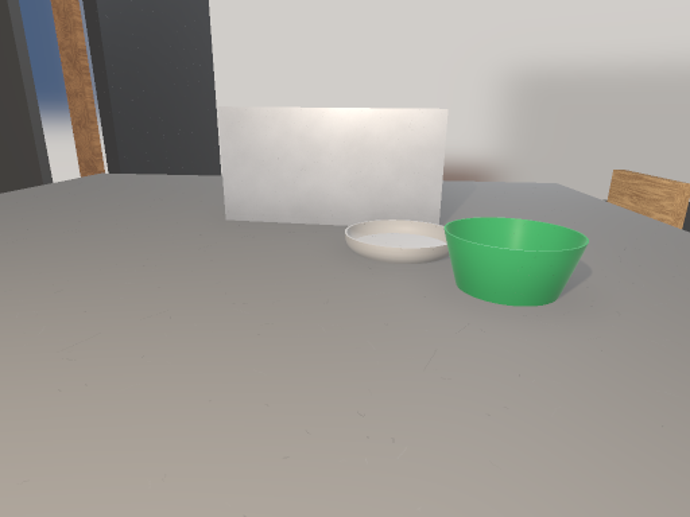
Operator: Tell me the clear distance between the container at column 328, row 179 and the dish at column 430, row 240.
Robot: around 1 inch
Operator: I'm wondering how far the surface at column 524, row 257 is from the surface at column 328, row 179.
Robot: around 10 inches
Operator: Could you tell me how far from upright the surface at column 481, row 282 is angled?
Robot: around 17°
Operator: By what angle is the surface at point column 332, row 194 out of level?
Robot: around 90°
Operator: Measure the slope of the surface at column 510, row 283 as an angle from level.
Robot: around 74°
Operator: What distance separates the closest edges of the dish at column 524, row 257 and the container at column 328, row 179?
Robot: around 5 inches
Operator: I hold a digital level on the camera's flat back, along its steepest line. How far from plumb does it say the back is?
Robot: around 18°
